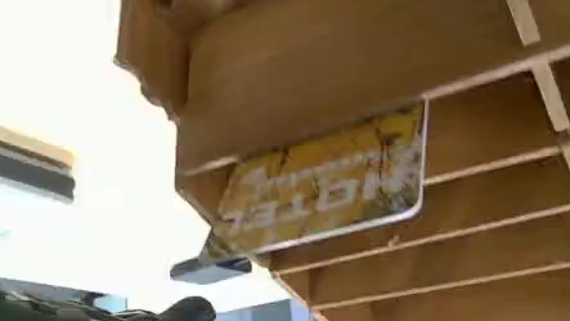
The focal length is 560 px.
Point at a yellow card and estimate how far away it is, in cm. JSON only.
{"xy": [328, 183], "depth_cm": 12.4}
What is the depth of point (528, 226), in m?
0.177
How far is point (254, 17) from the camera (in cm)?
16.7
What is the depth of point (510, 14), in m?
0.120
